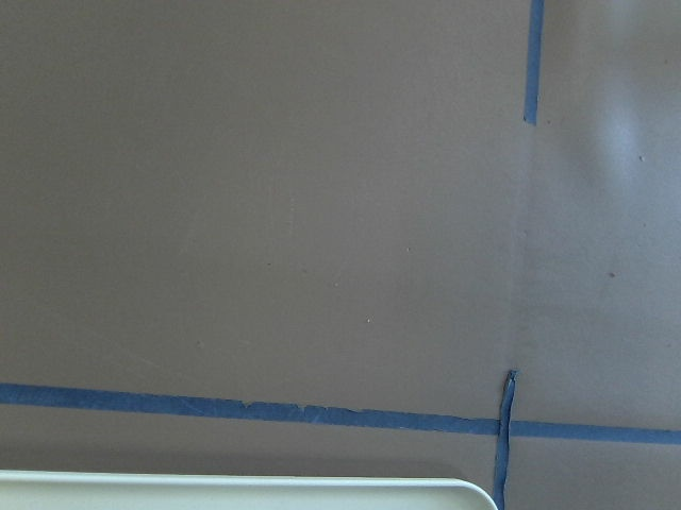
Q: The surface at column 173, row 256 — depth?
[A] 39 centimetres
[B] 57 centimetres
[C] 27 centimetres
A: C
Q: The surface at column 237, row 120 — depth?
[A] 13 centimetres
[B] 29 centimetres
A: B
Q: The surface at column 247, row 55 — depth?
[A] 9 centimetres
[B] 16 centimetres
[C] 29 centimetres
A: C
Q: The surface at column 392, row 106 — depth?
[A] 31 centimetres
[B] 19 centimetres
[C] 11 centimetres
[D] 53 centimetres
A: A
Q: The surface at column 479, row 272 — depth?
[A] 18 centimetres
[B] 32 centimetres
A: B
